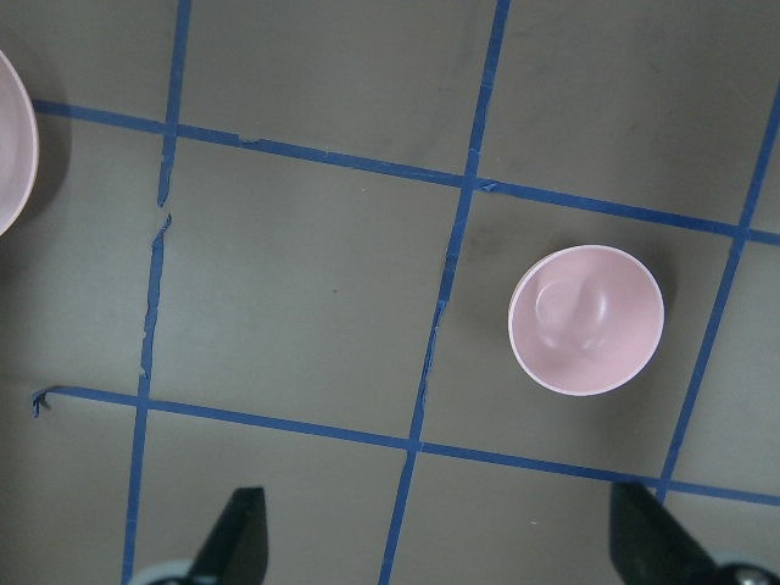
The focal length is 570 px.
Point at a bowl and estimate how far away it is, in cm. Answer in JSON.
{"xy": [586, 307], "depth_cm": 48.1}
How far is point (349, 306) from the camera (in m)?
0.484
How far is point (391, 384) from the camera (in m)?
0.500
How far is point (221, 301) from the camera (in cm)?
48.1
